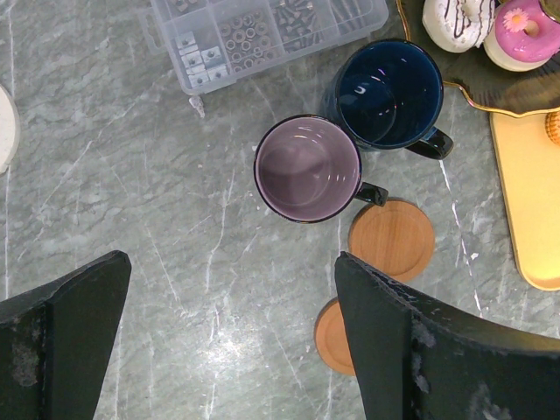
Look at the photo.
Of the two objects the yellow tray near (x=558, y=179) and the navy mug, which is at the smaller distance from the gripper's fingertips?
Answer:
the navy mug
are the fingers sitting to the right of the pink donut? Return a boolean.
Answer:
false
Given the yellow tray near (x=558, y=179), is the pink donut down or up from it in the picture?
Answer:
up
